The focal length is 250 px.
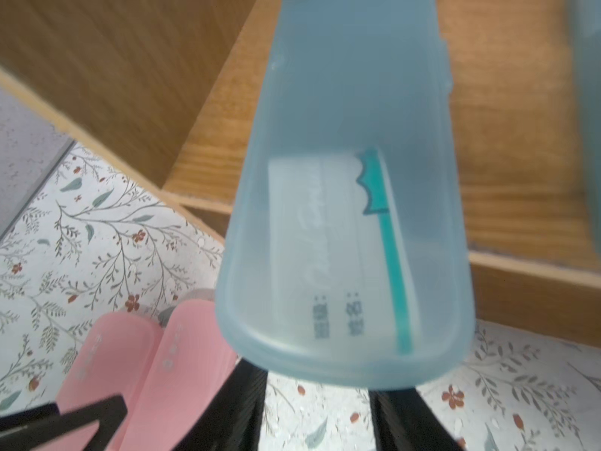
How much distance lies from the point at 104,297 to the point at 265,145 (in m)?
0.33

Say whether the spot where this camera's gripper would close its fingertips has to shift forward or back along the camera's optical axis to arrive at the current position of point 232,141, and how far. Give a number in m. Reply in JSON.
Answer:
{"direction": "forward", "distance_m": 0.030}

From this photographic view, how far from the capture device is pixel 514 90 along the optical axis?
106mm

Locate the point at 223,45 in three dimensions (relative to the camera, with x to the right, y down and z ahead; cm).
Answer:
(-4.3, -9.4, 14.3)

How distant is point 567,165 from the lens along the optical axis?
90 mm

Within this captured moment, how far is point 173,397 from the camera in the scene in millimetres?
240

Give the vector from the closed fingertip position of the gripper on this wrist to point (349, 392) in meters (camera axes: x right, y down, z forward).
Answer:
(0.038, 0.090, 0.130)

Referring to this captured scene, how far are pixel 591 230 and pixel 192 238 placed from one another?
0.34 m

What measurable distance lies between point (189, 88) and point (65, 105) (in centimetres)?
5.4

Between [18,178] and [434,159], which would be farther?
[18,178]

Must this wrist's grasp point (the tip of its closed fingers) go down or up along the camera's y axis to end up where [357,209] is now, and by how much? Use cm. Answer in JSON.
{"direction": "up", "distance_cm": 5.4}

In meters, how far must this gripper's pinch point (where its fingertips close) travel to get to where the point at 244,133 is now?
0.10

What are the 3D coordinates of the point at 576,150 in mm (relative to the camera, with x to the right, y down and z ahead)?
(108, -27, 92)

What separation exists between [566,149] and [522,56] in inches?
1.98

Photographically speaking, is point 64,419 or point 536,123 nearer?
point 536,123

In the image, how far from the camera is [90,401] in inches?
9.96

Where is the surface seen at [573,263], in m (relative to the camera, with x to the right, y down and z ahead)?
(0.091, 0.012, 0.079)

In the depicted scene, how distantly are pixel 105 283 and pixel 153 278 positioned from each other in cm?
6.2

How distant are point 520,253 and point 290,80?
0.11 m

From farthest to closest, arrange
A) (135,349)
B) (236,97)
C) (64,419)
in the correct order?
(135,349) → (64,419) → (236,97)

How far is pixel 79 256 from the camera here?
0.34m

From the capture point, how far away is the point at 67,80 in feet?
0.27

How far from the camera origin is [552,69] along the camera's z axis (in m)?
0.11

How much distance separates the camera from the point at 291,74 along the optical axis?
4.21 inches

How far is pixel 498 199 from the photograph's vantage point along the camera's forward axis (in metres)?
0.09

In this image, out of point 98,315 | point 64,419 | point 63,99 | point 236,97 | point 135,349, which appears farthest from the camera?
point 98,315

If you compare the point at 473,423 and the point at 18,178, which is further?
the point at 18,178
